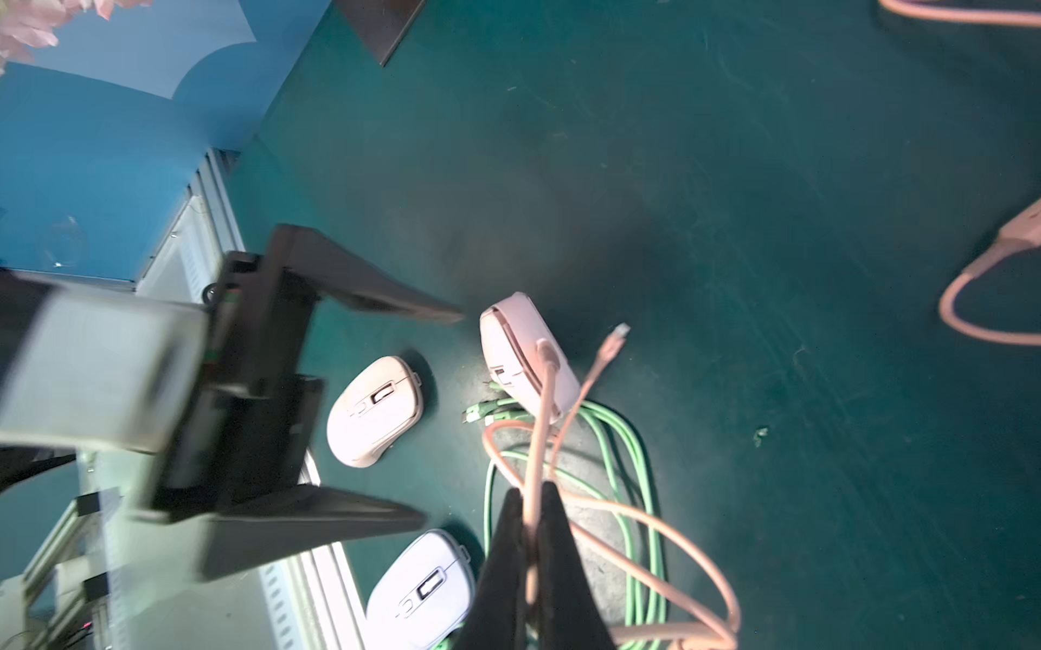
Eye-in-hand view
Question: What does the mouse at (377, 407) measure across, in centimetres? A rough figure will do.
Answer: 6

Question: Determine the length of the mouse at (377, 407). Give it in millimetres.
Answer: 97

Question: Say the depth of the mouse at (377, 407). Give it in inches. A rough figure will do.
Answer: 12

